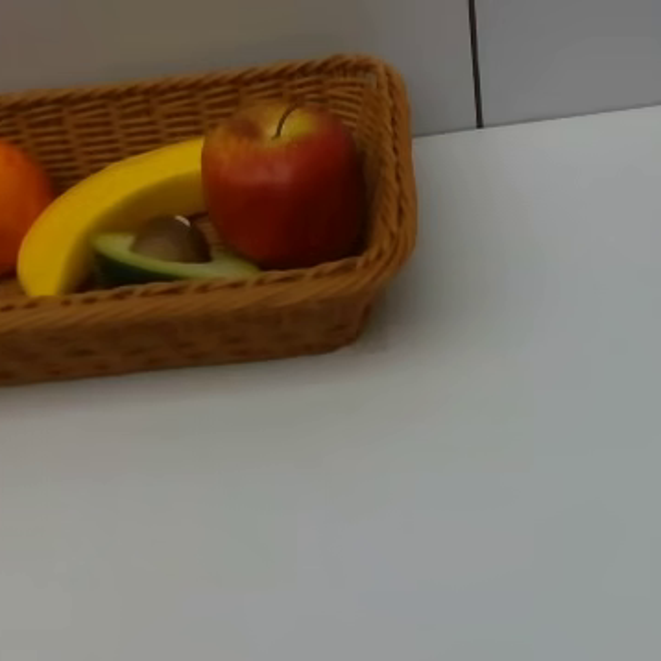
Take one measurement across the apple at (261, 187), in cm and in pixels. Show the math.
Real span ~ 7.7 cm
Opposite edges: (203, 196), (364, 174)
Apparent span = sqrt((364 - 203)**2 + (196 - 174)**2) = 162 px
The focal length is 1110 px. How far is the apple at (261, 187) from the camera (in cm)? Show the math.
Depth = focal length * real span / apparent span = 1110 * 7.7 / 162 = 52.8 cm
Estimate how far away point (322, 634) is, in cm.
43.9
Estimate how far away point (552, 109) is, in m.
0.659
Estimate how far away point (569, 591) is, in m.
0.440
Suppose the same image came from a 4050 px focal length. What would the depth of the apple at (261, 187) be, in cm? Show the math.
Depth = focal length * real span / apparent span = 4050 * 7.7 / 162 = 192.5 cm
